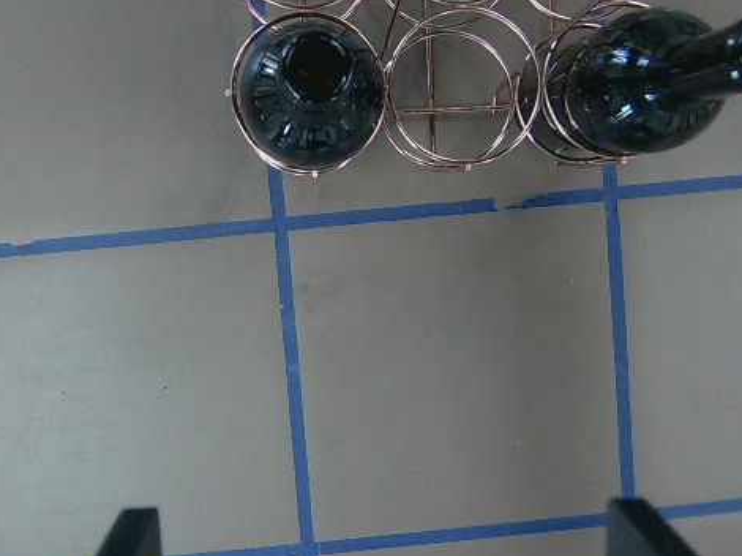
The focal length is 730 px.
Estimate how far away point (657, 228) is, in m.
0.53
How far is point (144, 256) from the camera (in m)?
0.52
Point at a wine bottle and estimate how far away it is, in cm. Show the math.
Location: (644, 82)
Endpoints: (642, 9), (707, 125)
Size in pixels = √((707 - 642)² + (125 - 9)²) = 133 px
Physical size ≈ 6.4 cm
Depth = focal length × physical size / size in pixels = 730 × 6.4 / 133 = 35.1 cm
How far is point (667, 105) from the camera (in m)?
0.34
